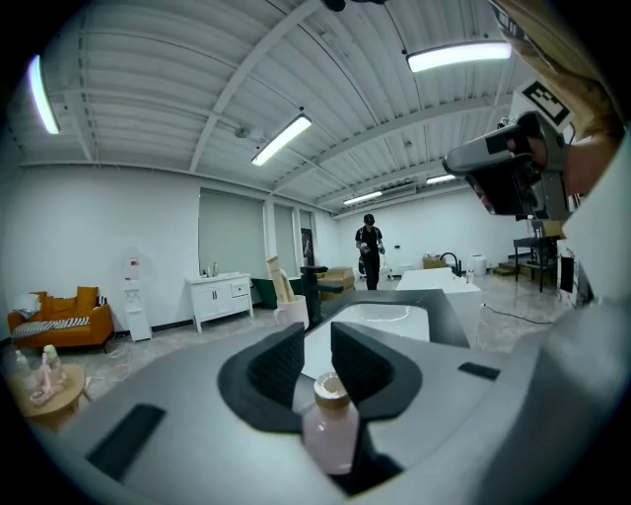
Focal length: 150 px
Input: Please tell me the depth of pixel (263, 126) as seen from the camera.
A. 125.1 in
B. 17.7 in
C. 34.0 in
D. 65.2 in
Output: D.
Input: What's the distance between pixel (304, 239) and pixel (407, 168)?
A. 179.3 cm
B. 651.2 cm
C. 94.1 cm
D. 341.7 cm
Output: D.
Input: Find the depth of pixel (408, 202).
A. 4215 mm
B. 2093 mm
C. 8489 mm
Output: A.
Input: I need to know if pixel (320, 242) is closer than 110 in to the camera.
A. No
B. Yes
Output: A.
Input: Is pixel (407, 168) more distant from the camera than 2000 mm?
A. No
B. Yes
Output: B.
